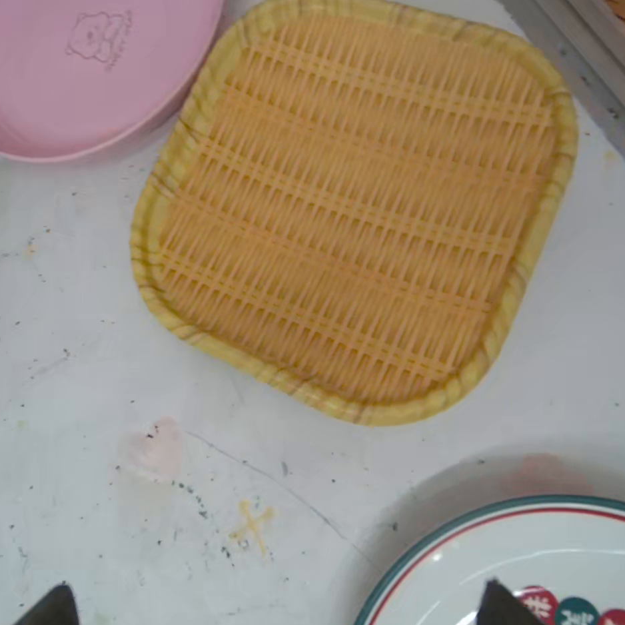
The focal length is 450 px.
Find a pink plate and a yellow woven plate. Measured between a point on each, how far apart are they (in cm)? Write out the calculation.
Pink plate: pixel (77, 47), depth ≈ 29.9 cm
Yellow woven plate: pixel (356, 207), depth ≈ 22.9 cm
Offset in the image plane ≈ 21.2 cm
Depth offset = 29.9 − 22.9 = 7.0 cm
Distance = √(offset in the image plane² + depth offset²) = √(21.2² + 7.0²) = 22.3 cm
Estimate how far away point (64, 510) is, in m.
0.251
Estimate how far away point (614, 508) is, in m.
0.183
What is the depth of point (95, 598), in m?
0.239
